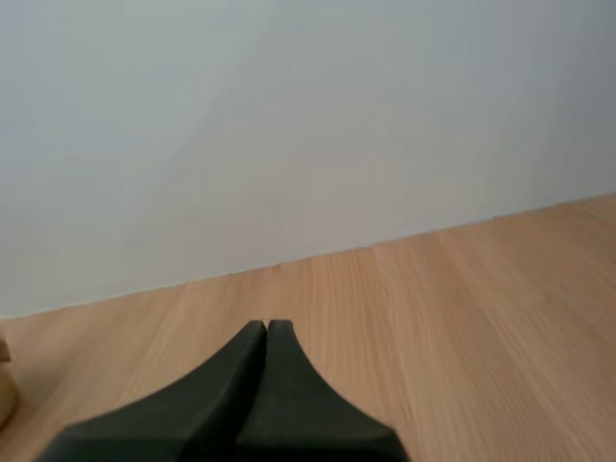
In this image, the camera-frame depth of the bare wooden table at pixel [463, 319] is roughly 33.7 centimeters.
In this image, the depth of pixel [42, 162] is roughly 45.7 centimeters.
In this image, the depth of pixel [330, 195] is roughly 47.2 centimeters.
